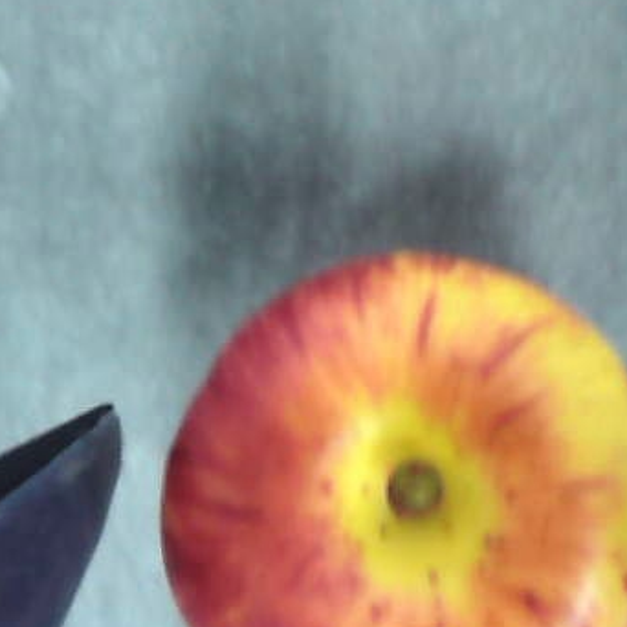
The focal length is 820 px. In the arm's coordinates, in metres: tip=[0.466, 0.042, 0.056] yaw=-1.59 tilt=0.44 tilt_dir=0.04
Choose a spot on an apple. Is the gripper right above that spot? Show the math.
Apple: pixel (415, 481)
Where the gripper would land: (415, 426)
Offset right in the image ~ 0.000 m
Offset up in the image ~ -0.004 m
Image right, in the arm's axes = (cos(yaw), sin(yaw)) = (cos(-1.59), sin(-1.59)) = (-0.019, -1.000)
Image up, in the arm's axes = (-sin(yaw), cos(yaw)) = (1.000, -0.019)
Move = offset right * image right + offset up * image up = 0.000 * (-0.019, -1.000) + (-0.004) * (1.000, -0.019) = (-0.004, 0.000) m
New position = tip + move = (0.466, 0.042) + (-0.004, 0.000) = (0.462, 0.042) m
Distance to move = sqrt((-0.004)**2 + 0.000**2) = 0.004 m
Lined up (within 0.02 m)? 0.004 < 0.02, so yes
